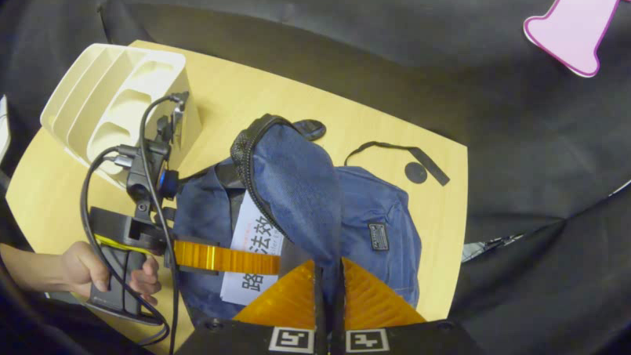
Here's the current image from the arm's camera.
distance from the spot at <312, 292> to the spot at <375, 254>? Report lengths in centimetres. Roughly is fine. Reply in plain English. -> Approximately 29 centimeters.
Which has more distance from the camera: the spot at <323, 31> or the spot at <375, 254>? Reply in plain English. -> My answer is the spot at <323, 31>.
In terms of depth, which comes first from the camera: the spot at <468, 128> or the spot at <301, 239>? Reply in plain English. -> The spot at <301, 239> is closer to the camera.
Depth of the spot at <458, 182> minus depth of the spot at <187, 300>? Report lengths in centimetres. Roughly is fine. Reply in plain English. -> It's 20 centimeters deeper.
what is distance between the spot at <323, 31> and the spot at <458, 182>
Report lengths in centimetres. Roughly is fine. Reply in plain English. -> The distance is about 48 centimeters.
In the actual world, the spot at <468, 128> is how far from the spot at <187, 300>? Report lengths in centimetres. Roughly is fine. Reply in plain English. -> They're about 70 centimeters apart.
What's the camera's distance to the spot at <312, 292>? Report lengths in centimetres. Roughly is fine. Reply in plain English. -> The camera is 11 centimeters from the spot at <312, 292>.
